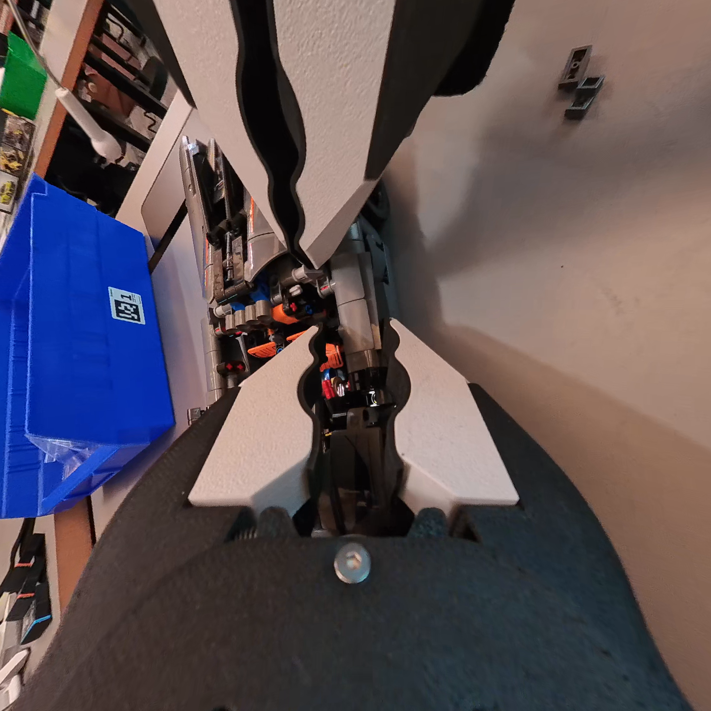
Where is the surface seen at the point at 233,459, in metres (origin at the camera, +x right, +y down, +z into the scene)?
(-0.029, 0.024, 0.071)

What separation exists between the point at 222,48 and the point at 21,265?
0.48m

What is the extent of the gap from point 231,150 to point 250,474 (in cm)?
9.7

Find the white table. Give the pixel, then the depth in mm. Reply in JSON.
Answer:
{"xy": [558, 269], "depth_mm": 135}

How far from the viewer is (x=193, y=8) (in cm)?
6.7

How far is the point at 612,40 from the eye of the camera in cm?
13.3

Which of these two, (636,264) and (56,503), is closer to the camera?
(636,264)

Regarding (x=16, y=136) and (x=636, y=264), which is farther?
(x=16, y=136)

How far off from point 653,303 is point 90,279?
16.53 inches

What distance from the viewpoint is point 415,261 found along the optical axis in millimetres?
173

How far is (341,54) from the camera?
0.06 m

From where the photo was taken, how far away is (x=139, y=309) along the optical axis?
12.67 inches

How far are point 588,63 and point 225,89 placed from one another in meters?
0.17

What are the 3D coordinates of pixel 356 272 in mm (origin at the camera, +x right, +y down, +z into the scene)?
(0, -39, 138)

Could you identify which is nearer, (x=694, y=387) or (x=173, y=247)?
(x=694, y=387)

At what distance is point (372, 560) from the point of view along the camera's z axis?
0.05 metres

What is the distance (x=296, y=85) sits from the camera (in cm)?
6.9

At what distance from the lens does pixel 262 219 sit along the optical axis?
14.4 centimetres
